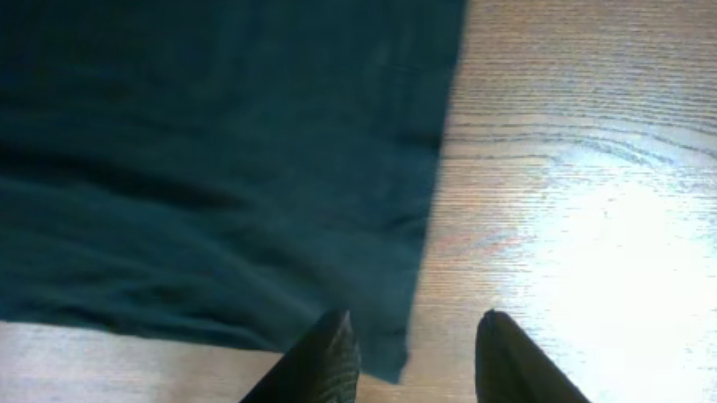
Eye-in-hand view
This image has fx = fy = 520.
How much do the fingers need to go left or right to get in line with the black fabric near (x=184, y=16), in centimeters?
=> left 11.5 cm
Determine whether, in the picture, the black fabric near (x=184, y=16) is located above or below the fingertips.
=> above
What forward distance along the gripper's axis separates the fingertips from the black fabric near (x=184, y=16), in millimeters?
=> 189 mm
